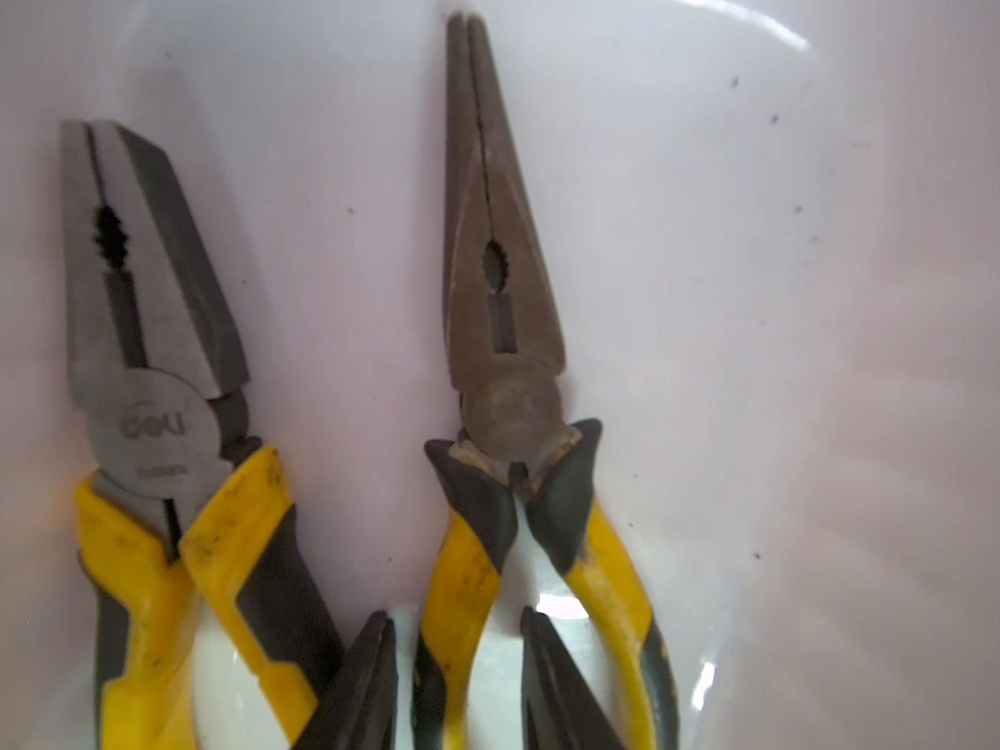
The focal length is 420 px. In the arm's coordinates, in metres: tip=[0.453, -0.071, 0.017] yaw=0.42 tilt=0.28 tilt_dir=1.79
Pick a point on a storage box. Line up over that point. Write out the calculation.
Storage box: pixel (859, 325)
Spot straight below the gripper: (471, 626)
Offset right in the picture ≈ 0.080 m
Offset up in the picture ≈ 0.063 m
Picture right, in the arm's axes = (cos(yaw), sin(yaw)) = (cos(0.42), sin(0.42)) = (0.913, 0.408)
Picture up, in the arm's axes = (-sin(yaw), cos(yaw)) = (-0.408, 0.913)
Move = offset right × picture right + offset up × picture up = 0.080 × (0.913, 0.408) + 0.063 × (-0.408, 0.913) = (0.047, 0.090) m
Target = tip + move = (0.453, -0.071) + (0.047, 0.090) = (0.500, 0.019) m
Distance to move = √(0.047² + 0.090²) = 0.102 m
Already lined up (within 0.02 m)? 0.102 ≥ 0.02, so no
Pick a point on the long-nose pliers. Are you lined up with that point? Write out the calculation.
Long-nose pliers: pixel (502, 292)
Spot straight below the gripper: (471, 626)
Offset right in the picture ≈ 0.005 m
Offset up in the picture ≈ 0.069 m
Picture right, in the arm's axes = (cos(yaw), sin(yaw)) = (cos(0.42), sin(0.42)) = (0.913, 0.408)
Picture up, in the arm's axes = (-sin(yaw), cos(yaw)) = (-0.408, 0.913)
Move = offset right × picture right + offset up × picture up = 0.005 × (0.913, 0.408) + 0.069 × (-0.408, 0.913) = (-0.024, 0.065) m
Target = tip + move = (0.453, -0.071) + (-0.024, 0.065) = (0.429, -0.006) m
Distance to move = √((-0.024)² + 0.065²) = 0.069 m
Lined up (within 0.02 m)? 0.069 ≥ 0.02, so no
